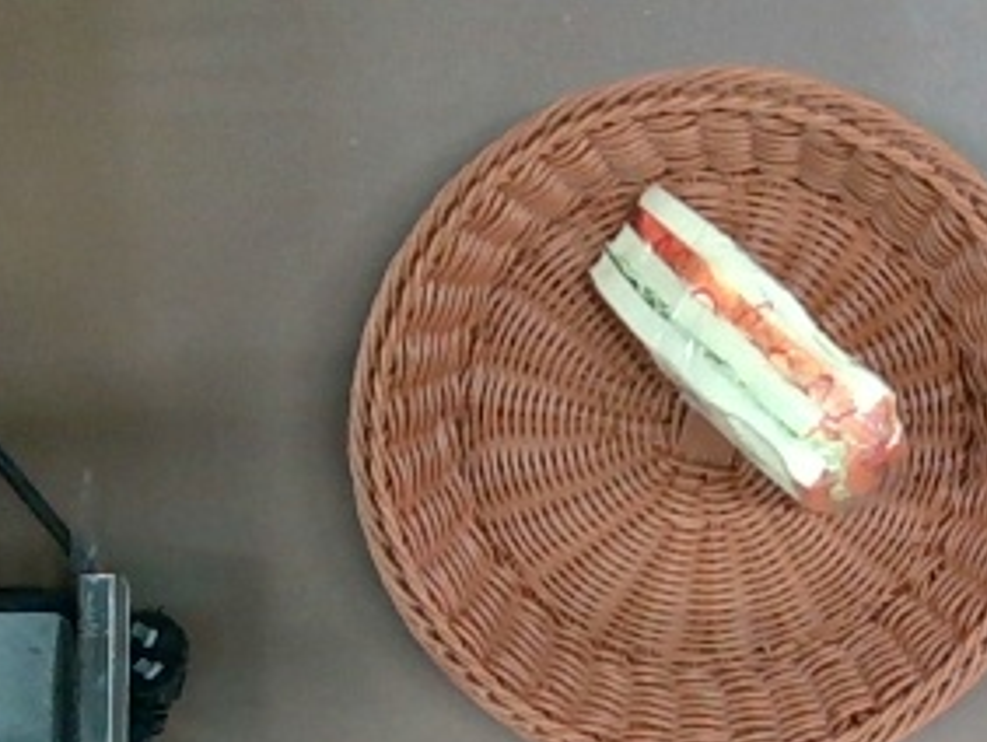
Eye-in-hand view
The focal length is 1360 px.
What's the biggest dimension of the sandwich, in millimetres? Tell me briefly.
The physical length of the sandwich comes to roughly 144 mm.

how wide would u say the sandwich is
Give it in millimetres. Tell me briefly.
The sandwich is roughly 54 mm across.

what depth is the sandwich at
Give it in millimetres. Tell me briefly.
In camera coordinates, the sandwich has a depth of 507 mm.

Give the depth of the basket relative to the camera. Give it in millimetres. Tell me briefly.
Looking through the camera, the basket is about 591 mm away.

